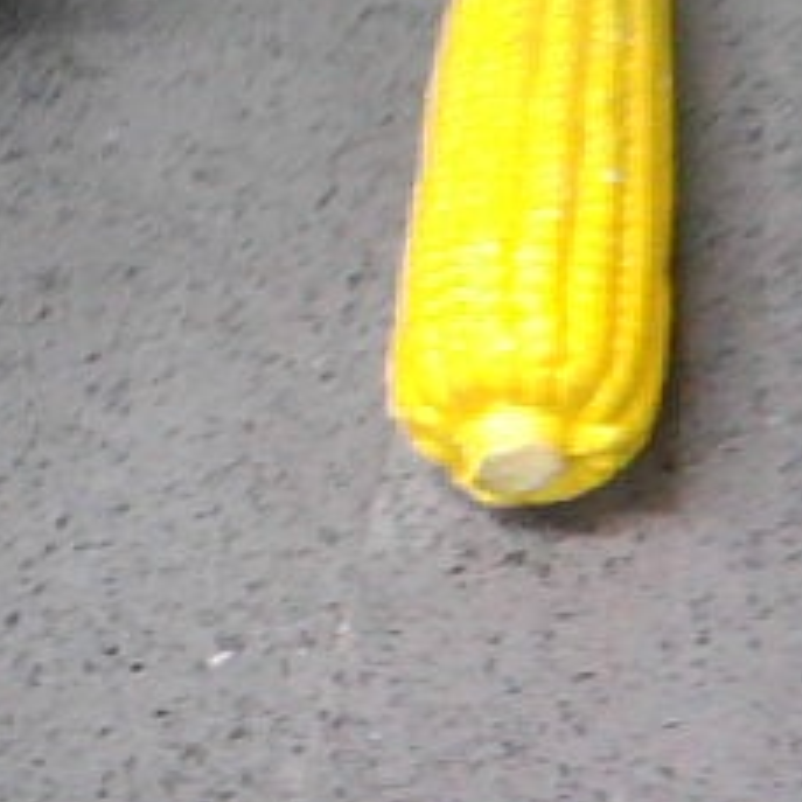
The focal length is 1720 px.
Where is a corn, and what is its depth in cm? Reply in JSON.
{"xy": [537, 302], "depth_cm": 28.7}
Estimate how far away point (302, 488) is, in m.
0.328
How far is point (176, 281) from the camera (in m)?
0.355
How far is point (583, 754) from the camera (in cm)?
29.6
